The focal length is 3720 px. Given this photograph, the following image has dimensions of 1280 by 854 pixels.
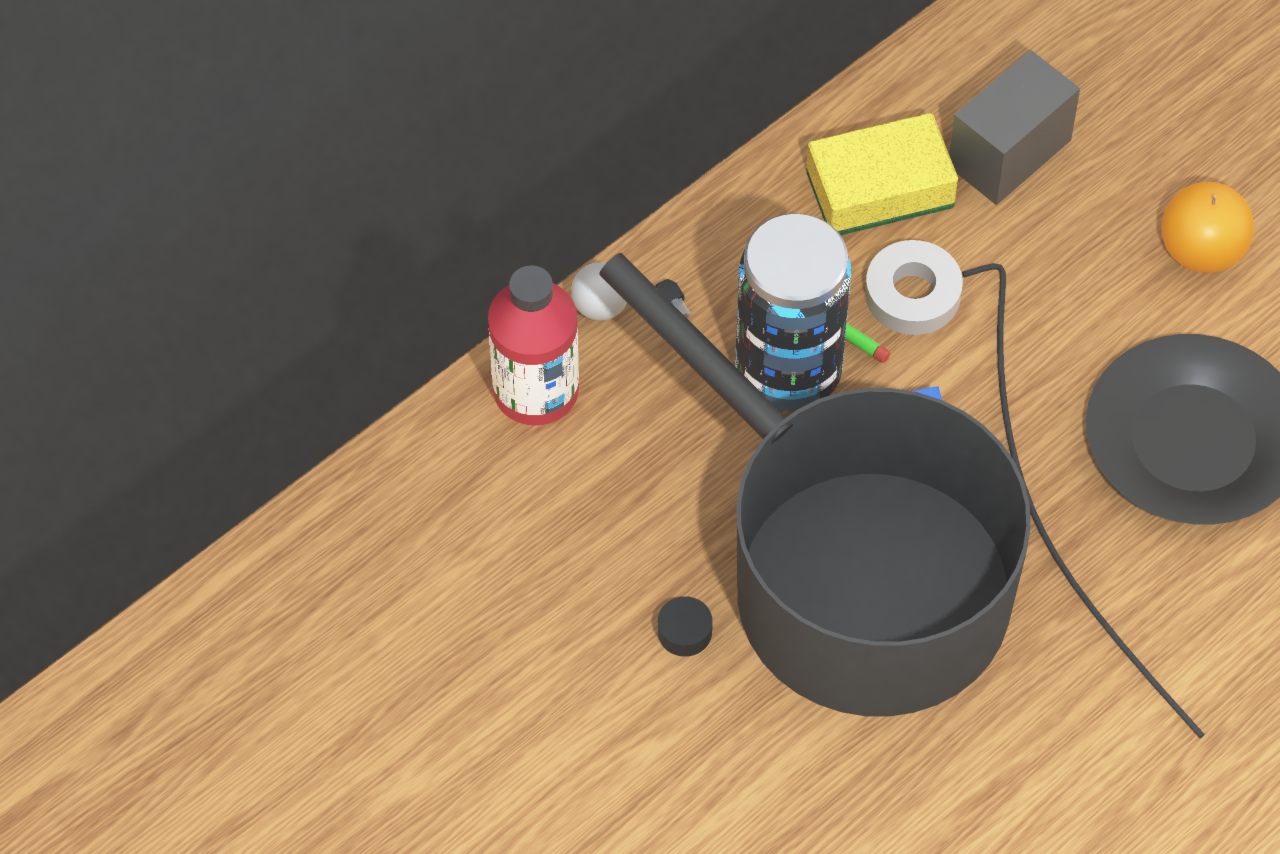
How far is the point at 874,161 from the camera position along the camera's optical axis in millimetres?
2760

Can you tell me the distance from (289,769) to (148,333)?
21.32 inches

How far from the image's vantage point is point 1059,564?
2.63 metres

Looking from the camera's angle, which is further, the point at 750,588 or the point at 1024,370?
the point at 1024,370

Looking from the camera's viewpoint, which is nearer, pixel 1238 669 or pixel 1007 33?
pixel 1238 669

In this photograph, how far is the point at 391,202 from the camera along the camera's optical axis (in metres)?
3.11

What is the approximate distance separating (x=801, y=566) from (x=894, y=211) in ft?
0.99

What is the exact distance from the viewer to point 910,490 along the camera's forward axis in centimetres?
266.1

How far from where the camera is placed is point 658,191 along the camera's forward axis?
3456 mm

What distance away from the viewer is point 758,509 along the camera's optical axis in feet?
8.58

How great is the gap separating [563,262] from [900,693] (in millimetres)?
967

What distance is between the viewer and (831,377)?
267.7 centimetres

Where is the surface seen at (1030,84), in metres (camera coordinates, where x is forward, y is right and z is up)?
(2.760, 0.290, 0.254)

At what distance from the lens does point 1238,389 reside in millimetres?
2699

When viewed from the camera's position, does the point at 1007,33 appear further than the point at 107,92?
Yes

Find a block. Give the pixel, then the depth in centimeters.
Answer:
[1013,127], 274.1 centimeters

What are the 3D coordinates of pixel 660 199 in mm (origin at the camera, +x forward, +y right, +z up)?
(3471, 19, 212)

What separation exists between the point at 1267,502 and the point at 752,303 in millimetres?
396
